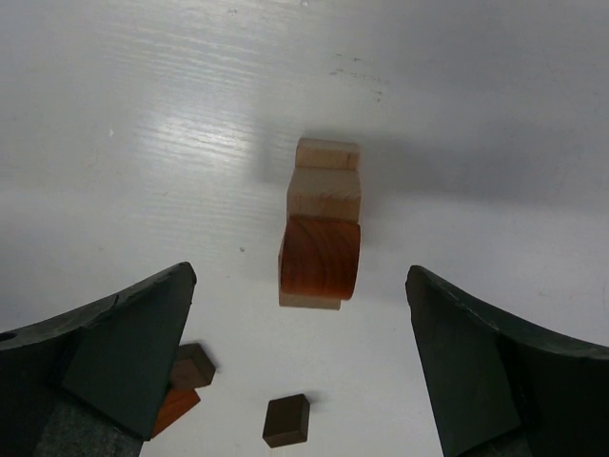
I want to know how far the loose cube at (286, 421) is from the camera. Roughly is fine. Write numbers in words. Don't guess: give "not visible" if it isn't shown. Answer: Two hundred sixty-six millimetres.
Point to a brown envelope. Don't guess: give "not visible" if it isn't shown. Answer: not visible
Okay, how far behind the reddish-brown block at (321, 257) does the spot at (20, 301) sit? Roughly is fine. Write numbers in words. Don't guess: give "not visible" if it isn't shown. Answer: One hundred four millimetres.
